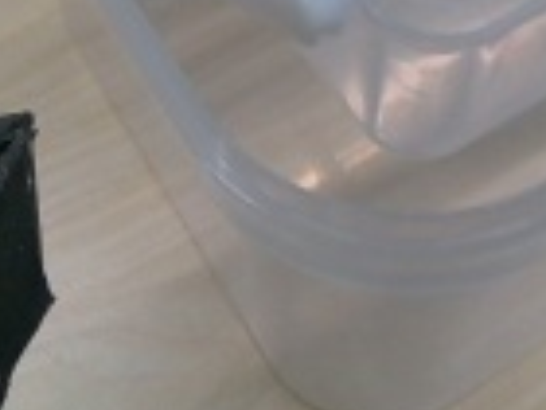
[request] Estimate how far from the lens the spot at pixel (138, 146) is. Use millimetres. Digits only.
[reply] 238
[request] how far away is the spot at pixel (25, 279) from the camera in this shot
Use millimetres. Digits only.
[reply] 95
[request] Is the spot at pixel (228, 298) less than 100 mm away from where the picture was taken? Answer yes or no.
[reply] No.
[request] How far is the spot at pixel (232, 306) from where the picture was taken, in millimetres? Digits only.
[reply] 214
